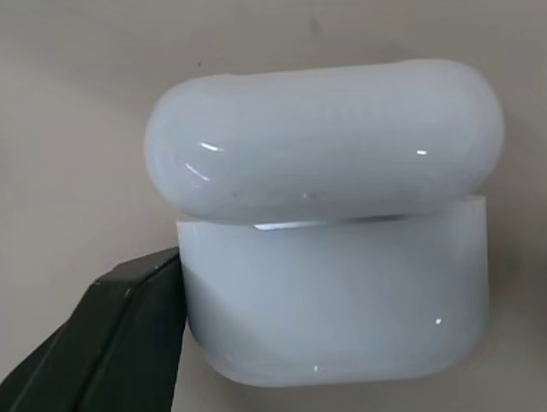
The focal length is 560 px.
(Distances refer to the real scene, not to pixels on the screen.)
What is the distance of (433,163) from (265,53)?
4.4 centimetres

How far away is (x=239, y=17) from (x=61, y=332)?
6.0 cm

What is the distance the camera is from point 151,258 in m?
0.091

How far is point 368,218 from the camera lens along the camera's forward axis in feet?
0.266

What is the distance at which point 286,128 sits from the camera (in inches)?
2.71

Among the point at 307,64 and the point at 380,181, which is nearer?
the point at 380,181

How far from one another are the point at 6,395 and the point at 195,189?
0.104ft

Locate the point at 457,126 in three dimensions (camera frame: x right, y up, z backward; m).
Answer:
(0.023, 0.010, -0.068)

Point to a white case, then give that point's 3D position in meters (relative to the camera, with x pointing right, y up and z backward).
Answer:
(330, 222), at (0.008, -0.003, -0.082)

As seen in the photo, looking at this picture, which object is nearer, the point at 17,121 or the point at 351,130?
the point at 351,130

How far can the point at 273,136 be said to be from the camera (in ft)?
0.226

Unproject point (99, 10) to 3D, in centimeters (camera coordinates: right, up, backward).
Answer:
(-3.1, 3.5, -10.4)

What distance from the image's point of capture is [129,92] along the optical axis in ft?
0.339

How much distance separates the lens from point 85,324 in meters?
0.070

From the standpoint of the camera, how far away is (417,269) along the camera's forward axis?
0.268ft

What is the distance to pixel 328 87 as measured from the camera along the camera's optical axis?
0.070 m
